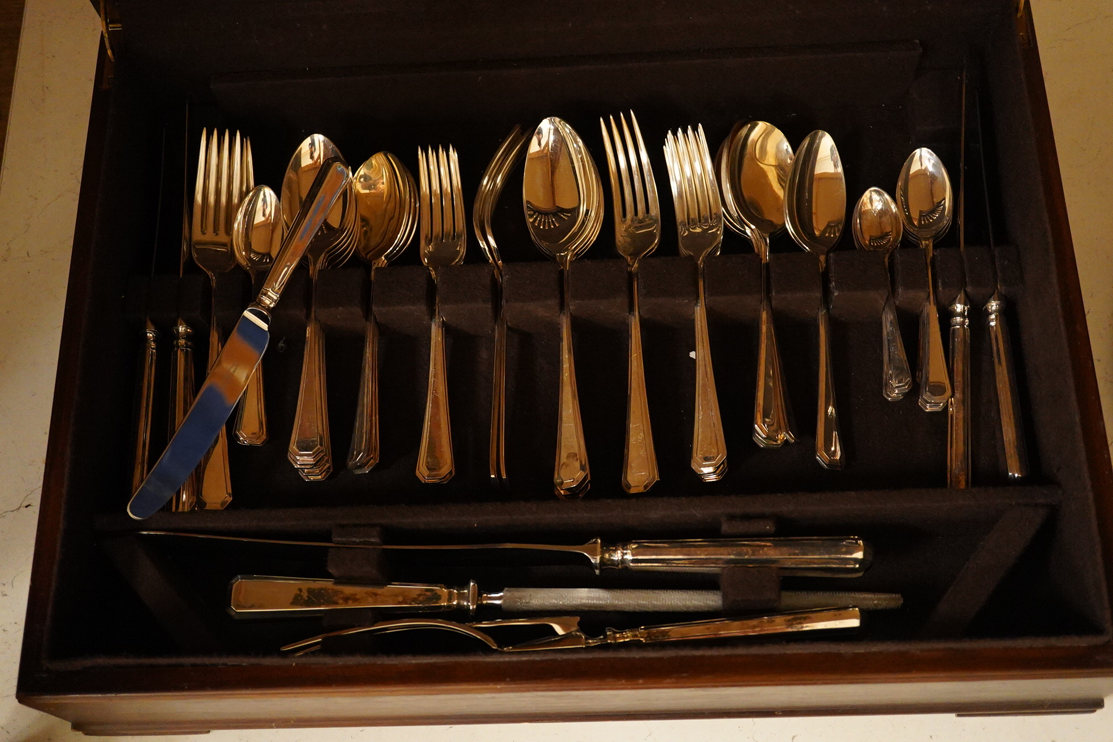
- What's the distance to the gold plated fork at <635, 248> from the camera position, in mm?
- I'd estimate 643 mm.
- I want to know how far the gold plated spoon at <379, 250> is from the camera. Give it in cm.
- I'd estimate 65.5 cm.
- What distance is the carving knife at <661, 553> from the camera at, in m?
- Roughly 0.588 m.
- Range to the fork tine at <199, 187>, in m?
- Estimated at 0.663 m.
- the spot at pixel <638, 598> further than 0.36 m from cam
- yes
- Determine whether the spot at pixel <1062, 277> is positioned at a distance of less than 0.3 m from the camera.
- no
